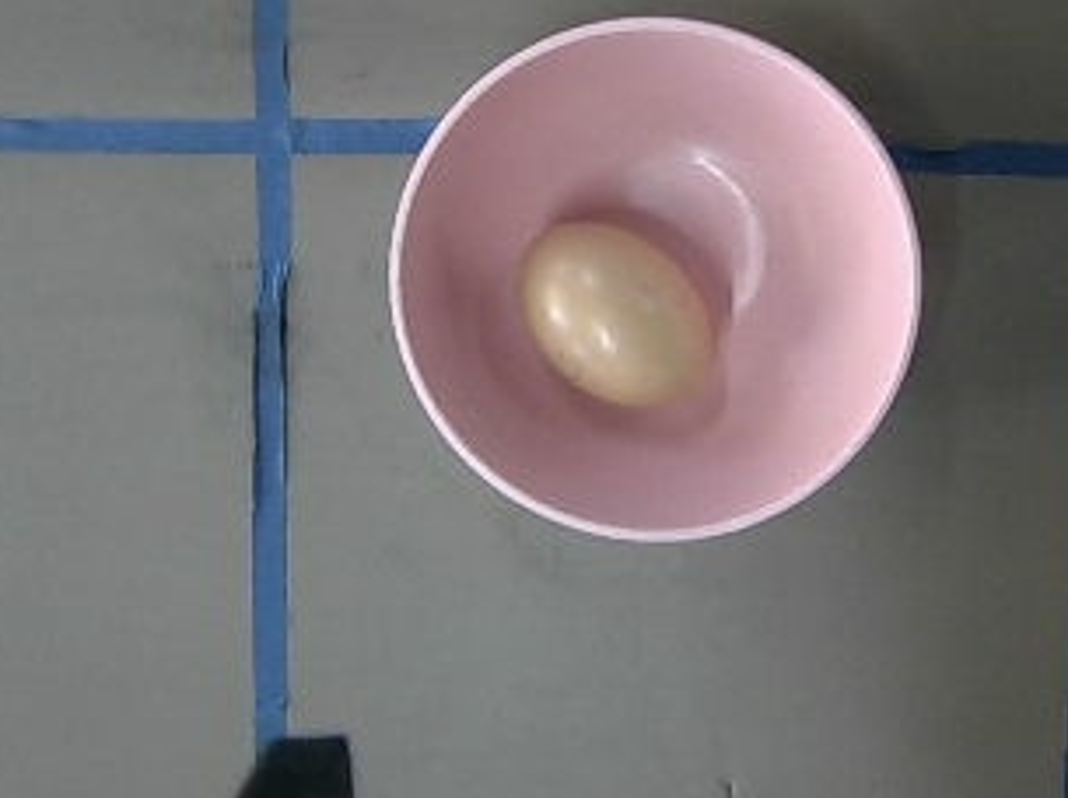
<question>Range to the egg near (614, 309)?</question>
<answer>43.1 centimetres</answer>
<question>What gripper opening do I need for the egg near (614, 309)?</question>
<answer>5.9 centimetres</answer>
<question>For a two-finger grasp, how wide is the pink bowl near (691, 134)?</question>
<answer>13.3 centimetres</answer>
